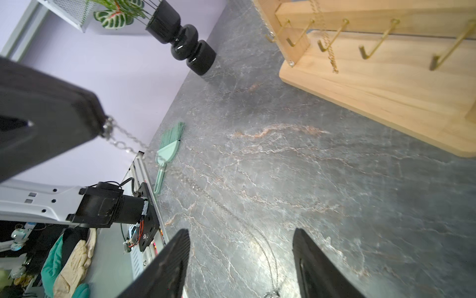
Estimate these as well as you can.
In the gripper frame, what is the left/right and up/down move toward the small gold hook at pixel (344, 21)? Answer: right: 3.6 in, up: 4.4 in
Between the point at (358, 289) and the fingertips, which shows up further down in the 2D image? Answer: the point at (358, 289)
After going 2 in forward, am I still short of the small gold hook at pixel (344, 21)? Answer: yes
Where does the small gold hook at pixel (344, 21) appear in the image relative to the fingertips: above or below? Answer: above
